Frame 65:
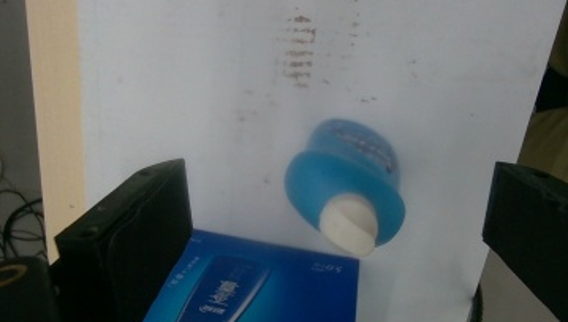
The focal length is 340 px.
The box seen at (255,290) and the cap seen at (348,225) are 186 millimetres apart.
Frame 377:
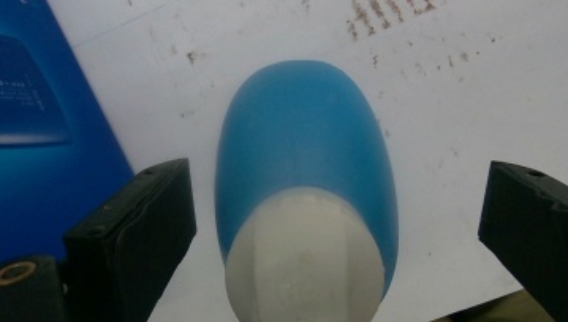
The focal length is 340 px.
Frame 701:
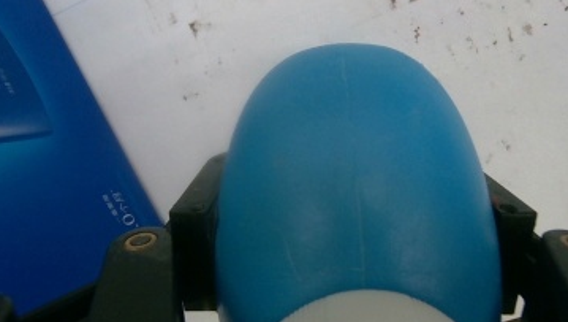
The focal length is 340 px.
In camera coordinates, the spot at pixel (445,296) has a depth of 62 millimetres.
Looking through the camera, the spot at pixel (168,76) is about 216 millimetres away.
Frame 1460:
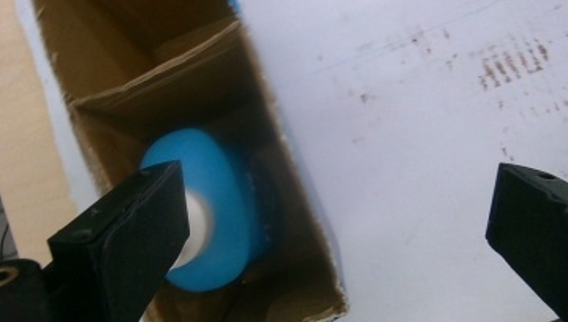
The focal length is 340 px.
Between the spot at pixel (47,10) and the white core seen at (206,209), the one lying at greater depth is the spot at pixel (47,10).
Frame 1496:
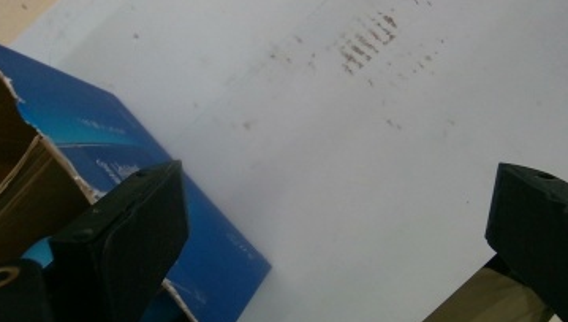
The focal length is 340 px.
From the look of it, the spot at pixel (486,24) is 332 millimetres from the camera.
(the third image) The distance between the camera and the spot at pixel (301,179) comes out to 72 millimetres.
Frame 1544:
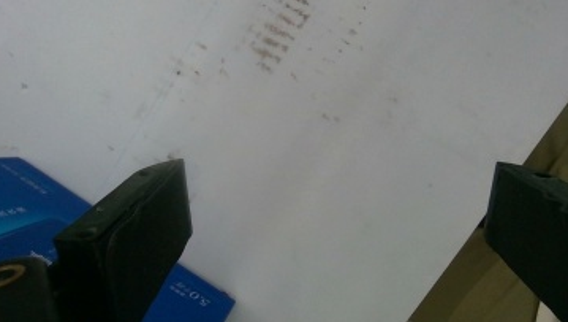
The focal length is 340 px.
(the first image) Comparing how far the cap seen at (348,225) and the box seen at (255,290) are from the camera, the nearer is the cap.
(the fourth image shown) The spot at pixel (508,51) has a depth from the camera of 320 millimetres.
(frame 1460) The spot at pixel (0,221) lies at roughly 999 millimetres from the camera.
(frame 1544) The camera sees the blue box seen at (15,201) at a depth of 273 millimetres.
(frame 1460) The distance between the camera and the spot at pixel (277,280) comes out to 292 millimetres.
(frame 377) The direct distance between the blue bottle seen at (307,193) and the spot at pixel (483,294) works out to 259 millimetres.
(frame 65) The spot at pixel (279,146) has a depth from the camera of 390 millimetres.
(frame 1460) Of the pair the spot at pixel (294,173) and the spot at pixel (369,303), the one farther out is the spot at pixel (369,303).
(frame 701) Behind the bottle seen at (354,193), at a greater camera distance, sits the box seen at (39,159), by 100 millimetres.
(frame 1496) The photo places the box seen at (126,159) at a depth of 263 millimetres.
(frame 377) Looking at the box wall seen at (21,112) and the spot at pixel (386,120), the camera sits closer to the box wall seen at (21,112).
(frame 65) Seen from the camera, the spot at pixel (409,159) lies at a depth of 360 millimetres.
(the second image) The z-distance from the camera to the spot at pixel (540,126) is 239 millimetres.
